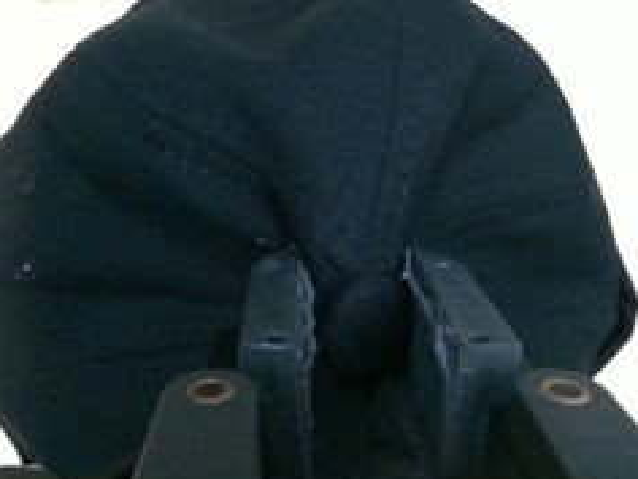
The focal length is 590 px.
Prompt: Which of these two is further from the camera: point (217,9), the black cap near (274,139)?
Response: point (217,9)

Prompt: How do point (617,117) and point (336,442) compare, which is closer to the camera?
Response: point (336,442)

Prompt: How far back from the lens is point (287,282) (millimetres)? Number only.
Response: 94

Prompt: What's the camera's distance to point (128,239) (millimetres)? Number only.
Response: 129

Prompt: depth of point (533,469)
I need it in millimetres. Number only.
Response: 64

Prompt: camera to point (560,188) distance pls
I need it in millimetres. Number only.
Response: 144

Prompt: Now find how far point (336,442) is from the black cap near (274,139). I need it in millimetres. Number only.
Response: 59

